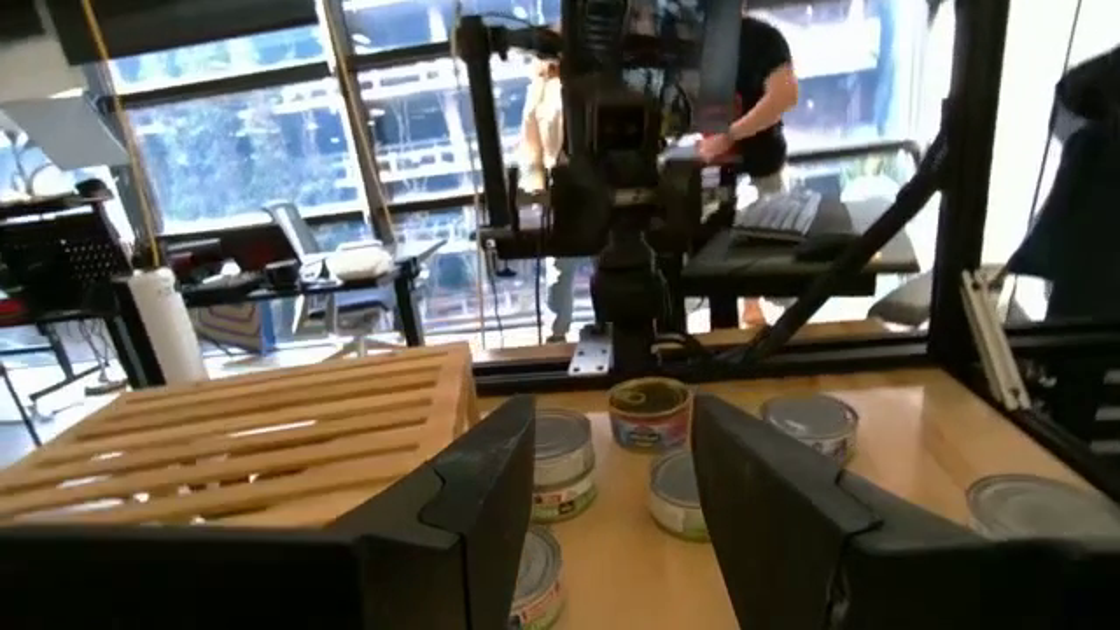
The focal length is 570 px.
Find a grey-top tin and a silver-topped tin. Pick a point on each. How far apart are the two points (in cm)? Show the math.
Grey-top tin: at (566, 454), depth ≈ 44.9 cm
Silver-topped tin: at (814, 417), depth ≈ 50.5 cm
Difference across the image ≈ 22.3 cm
Depth difference = 50.5 − 44.9 = 5.6 cm
Total distance = √(difference across the image² + depth difference²) = √(22.3² + 5.6²) = 23.0 cm
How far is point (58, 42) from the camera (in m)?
3.18
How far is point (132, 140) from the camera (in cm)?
320.5
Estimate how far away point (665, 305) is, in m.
0.68
